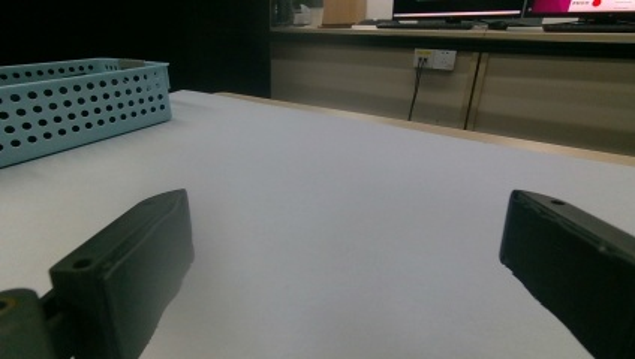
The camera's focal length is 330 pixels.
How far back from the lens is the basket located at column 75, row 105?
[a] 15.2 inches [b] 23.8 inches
[a] 15.2 inches
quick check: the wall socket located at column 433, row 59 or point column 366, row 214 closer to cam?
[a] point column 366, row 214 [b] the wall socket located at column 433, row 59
[a] point column 366, row 214
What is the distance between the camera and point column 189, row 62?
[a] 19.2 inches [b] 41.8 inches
[b] 41.8 inches
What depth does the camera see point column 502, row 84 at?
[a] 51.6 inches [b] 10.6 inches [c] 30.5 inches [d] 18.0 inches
[a] 51.6 inches
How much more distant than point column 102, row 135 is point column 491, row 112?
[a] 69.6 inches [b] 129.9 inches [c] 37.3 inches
[c] 37.3 inches
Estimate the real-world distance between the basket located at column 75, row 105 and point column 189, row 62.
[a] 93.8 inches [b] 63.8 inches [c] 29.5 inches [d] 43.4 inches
[c] 29.5 inches
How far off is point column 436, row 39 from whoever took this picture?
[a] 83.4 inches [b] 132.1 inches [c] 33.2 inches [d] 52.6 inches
[d] 52.6 inches
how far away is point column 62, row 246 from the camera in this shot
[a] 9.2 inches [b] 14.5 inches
[a] 9.2 inches
